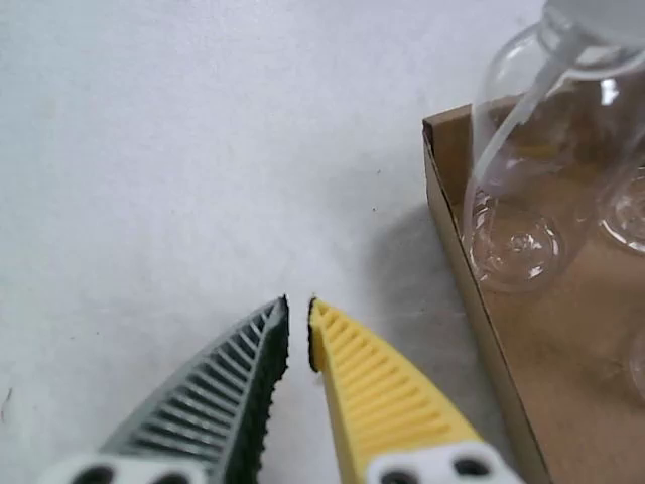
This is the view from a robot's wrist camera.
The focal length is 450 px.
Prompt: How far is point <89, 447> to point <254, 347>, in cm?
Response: 12.4 centimetres

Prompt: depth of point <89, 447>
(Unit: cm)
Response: 18.5 centimetres

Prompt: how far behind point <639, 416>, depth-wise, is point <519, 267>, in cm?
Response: 3.0 centimetres

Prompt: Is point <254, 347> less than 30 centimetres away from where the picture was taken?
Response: Yes

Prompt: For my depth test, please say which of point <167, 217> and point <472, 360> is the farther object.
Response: Point <167, 217>

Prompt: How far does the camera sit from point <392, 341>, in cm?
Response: 17.9 centimetres

